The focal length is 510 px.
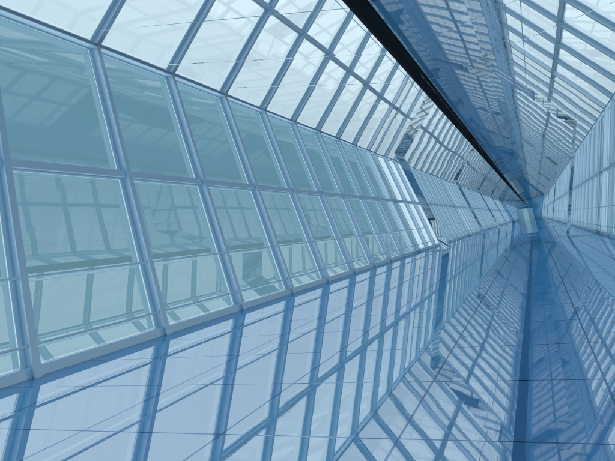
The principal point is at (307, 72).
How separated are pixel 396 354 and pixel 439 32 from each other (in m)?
4.64

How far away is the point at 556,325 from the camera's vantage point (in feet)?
14.9

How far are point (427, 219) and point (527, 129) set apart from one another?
593 centimetres

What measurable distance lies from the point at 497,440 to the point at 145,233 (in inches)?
233

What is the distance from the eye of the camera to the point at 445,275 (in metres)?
10.2

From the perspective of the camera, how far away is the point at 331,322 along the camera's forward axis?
6.13 m

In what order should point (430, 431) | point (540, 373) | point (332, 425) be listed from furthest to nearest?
point (540, 373)
point (332, 425)
point (430, 431)

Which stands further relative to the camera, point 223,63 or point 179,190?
point 179,190

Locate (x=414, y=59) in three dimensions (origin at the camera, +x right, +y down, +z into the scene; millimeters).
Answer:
(1750, -212, 8299)

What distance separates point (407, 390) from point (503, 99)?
423 inches

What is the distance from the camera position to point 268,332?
19.6 feet

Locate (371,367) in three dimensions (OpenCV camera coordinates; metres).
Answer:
(0.48, 2.24, 3.85)

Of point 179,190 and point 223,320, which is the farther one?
point 179,190

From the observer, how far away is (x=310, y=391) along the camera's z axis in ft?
11.3

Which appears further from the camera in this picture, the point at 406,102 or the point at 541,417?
the point at 406,102

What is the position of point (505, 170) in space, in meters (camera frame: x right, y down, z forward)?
(11.91, 5.92, 30.51)

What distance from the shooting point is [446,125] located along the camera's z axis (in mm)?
14298

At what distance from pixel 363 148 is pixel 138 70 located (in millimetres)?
33915

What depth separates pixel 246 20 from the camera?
683 cm

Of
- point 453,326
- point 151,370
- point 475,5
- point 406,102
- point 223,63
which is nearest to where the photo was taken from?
point 151,370

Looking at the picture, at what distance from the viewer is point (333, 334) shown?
5.38 metres

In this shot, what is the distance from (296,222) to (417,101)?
23.7m

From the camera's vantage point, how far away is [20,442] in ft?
10.1
